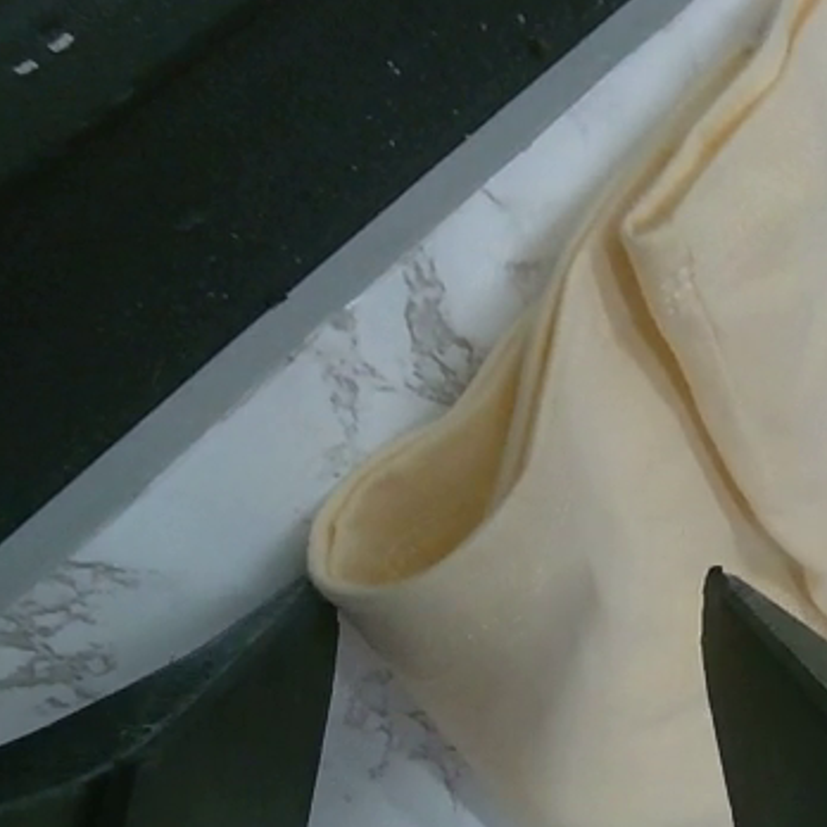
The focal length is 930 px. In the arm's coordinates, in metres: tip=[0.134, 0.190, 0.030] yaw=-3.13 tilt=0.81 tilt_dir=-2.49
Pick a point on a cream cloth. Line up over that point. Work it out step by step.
Cream cloth: at (804, 367)
Going straight down, the gripper lands at: (491, 596)
Offset right in the picture ≈ 0.088 m
Offset up in the picture ≈ 0.021 m
Picture right, in the arm's axes = (cos(yaw), sin(yaw)) = (cos(-3.13), sin(-3.13)) = (-1.000, -0.012)
Picture up, in the arm's axes = (-sin(yaw), cos(yaw)) = (0.012, -1.000)
Move = offset right × picture right + offset up × picture up = 0.088 × (-1.000, -0.012) + 0.021 × (0.012, -1.000) = (-0.088, -0.022) m
Target = tip + move = (0.134, 0.190) + (-0.088, -0.022) = (0.046, 0.168) m
Length of the move = √((-0.088)² + (-0.022)²) = 0.091 m
Lined up before the move (within 0.02 m)? 0.091 ≥ 0.02, so no
